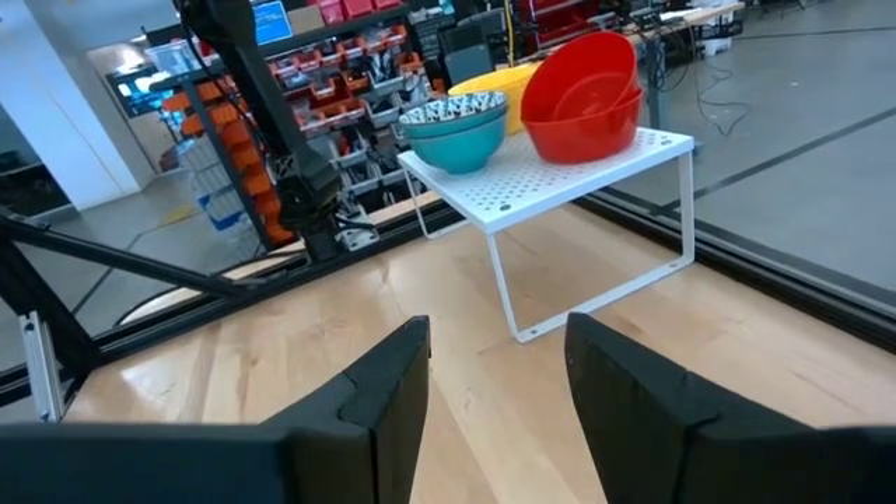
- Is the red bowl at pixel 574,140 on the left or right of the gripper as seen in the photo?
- Looks like right.
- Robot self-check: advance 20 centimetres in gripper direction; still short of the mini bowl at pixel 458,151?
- yes
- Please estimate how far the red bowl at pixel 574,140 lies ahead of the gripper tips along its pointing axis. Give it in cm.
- About 33 centimetres, forward only.
